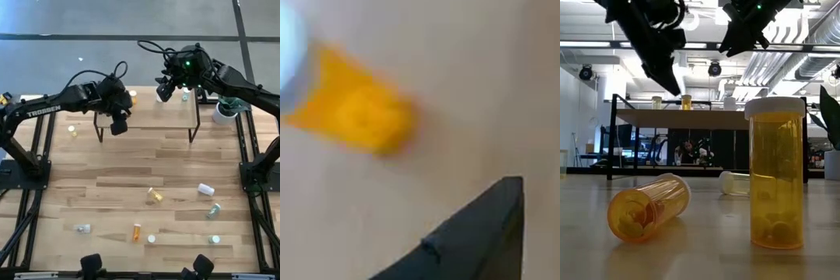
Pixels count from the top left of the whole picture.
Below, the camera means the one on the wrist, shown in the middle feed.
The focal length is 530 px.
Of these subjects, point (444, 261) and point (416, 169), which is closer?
point (444, 261)

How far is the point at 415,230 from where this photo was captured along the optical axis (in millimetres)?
164

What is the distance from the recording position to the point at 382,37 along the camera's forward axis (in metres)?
0.18

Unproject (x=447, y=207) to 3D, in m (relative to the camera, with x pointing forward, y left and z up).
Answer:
(0.161, -0.009, -0.020)

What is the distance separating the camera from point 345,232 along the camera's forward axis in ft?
0.57

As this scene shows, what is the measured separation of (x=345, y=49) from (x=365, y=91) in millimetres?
46

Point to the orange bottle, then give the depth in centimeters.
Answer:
[293, 88], 12.2 centimeters

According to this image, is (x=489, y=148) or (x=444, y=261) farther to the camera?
(x=489, y=148)

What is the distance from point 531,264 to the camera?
5.76 inches

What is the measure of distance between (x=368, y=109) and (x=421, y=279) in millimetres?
90

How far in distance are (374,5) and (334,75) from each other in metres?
0.06

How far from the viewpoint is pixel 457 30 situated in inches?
6.83

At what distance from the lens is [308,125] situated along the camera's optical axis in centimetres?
14.1

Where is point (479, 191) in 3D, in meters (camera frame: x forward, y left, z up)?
(0.158, -0.018, -0.015)

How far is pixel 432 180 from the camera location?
16.5cm

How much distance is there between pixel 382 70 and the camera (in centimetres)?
18.2

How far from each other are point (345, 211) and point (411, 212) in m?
0.02
